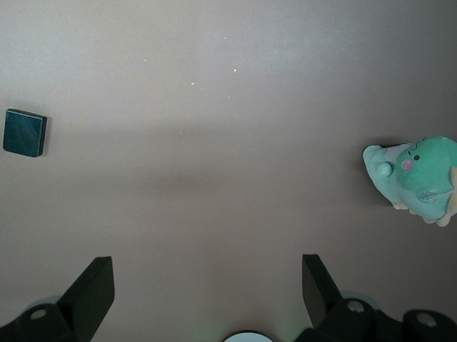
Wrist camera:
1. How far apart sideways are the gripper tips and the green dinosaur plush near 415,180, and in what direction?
Right 28.2 cm
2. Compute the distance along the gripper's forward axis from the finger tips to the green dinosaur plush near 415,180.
About 29.3 cm
